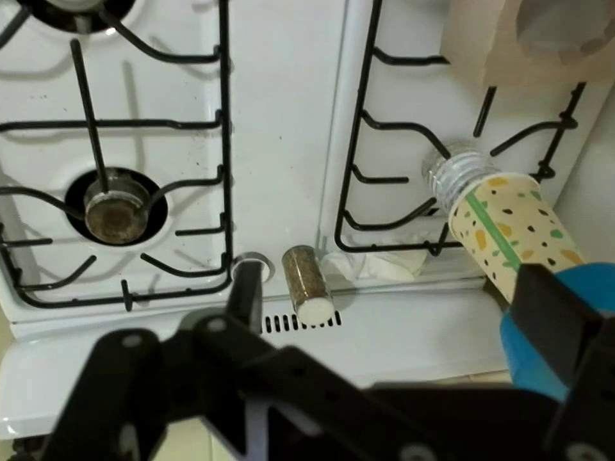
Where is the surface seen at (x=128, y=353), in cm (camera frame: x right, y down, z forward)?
(-3.9, 2.7, 10.2)

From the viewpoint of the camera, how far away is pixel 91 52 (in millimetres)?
395

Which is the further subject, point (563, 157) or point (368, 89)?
point (563, 157)

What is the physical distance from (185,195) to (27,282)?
197 mm

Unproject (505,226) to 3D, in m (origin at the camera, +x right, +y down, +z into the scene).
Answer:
(0.156, -0.003, 0.374)

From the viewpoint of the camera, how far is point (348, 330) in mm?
581

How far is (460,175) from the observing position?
1.409 feet

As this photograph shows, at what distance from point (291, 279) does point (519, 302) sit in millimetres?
368

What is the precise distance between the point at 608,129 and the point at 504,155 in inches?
4.55

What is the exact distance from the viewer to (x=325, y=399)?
0.274 ft

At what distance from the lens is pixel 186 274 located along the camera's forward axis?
500 mm

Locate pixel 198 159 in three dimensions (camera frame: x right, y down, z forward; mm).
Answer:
(-111, -73, 476)

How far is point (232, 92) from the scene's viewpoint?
42.1cm

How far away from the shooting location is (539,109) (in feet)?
1.607

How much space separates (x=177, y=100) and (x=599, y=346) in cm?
40.7

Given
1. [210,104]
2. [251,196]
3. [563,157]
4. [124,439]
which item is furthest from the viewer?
[563,157]

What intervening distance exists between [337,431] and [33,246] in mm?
493

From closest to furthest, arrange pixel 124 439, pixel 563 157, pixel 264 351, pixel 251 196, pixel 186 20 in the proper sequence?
pixel 124 439
pixel 264 351
pixel 186 20
pixel 251 196
pixel 563 157

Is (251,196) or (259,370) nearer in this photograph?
(259,370)

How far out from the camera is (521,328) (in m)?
0.156

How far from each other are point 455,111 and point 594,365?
41.2 centimetres

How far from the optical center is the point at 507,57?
323mm

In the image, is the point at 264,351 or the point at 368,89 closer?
the point at 264,351
